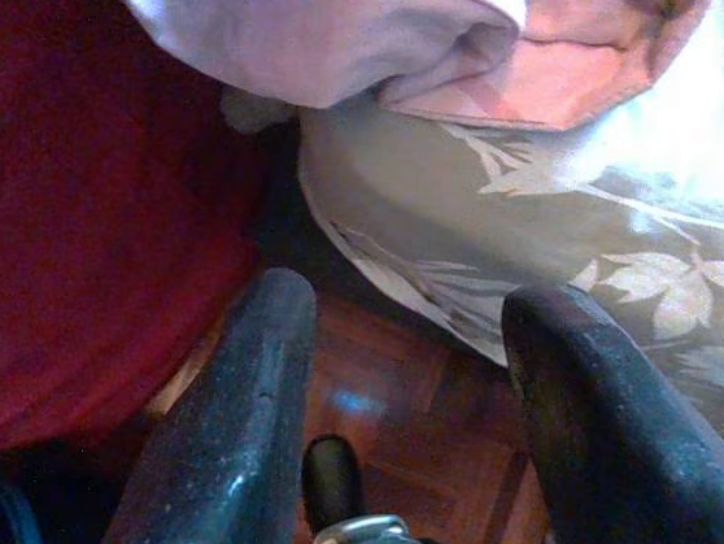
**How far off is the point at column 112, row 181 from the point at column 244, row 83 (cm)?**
Approximately 16.9 cm.

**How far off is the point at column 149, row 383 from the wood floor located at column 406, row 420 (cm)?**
Approximately 31.6 cm.

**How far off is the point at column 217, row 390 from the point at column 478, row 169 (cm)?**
Approximately 22.8 cm.

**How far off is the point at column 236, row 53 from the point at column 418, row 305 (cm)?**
Approximately 24.4 cm.

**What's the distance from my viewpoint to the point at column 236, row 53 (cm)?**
Maybe 22.7 cm.

